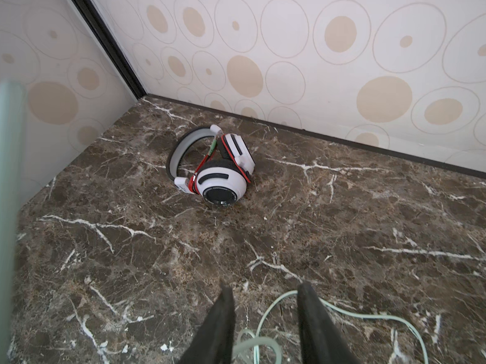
How far forward is the white headphones at (224, 180), measured from the fingertips along where the gripper points? Looks like 27.6 centimetres.
Should the end effector go left or right so it's aligned with the white headphones at (224, 180)? Left!
